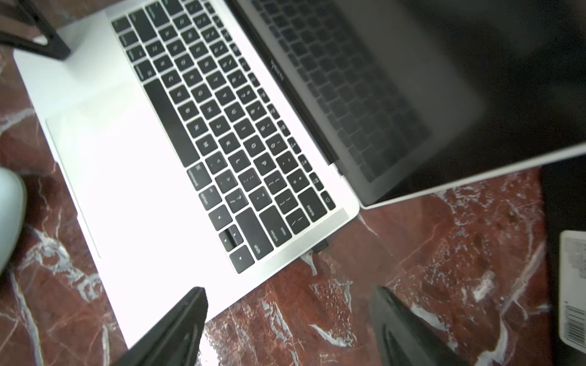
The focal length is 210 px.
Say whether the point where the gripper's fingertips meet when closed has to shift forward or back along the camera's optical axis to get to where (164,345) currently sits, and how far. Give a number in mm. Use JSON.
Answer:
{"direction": "back", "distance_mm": 29}

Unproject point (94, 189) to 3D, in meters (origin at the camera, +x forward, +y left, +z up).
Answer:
(0.181, 0.170, -0.007)

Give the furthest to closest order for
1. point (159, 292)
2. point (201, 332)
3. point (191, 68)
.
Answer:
1. point (191, 68)
2. point (159, 292)
3. point (201, 332)

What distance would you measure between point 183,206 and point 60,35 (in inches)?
8.48

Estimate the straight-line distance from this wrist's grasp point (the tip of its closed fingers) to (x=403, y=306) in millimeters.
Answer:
47

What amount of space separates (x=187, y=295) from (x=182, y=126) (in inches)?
6.07

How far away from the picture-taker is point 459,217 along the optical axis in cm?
19.7

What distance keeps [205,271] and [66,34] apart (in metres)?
0.27

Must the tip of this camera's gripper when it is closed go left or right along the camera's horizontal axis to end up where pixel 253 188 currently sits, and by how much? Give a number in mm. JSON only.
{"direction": "left", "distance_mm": 32}

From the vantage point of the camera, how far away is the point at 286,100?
0.666 feet

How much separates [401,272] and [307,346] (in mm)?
101

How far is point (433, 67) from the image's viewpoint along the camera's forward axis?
108mm

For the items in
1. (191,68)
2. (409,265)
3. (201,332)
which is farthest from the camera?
(191,68)

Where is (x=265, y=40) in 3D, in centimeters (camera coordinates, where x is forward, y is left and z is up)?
(21.3, 2.4, 13.6)

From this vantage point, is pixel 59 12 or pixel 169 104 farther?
pixel 59 12

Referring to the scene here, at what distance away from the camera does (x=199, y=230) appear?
6.97 inches

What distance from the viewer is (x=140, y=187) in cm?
18.3

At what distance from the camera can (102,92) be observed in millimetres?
199

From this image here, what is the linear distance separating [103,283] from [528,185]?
39.8cm

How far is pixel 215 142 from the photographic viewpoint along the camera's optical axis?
193 millimetres

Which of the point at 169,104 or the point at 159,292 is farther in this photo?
the point at 169,104

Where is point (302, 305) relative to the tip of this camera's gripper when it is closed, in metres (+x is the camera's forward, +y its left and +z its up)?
(0.081, -0.012, -0.049)

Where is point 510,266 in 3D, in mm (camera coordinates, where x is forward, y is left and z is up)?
(190, -206, -75)

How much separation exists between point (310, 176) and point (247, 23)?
0.549 ft

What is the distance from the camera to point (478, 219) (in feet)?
0.65

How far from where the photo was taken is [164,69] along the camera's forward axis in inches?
8.11

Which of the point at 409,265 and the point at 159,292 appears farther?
the point at 409,265
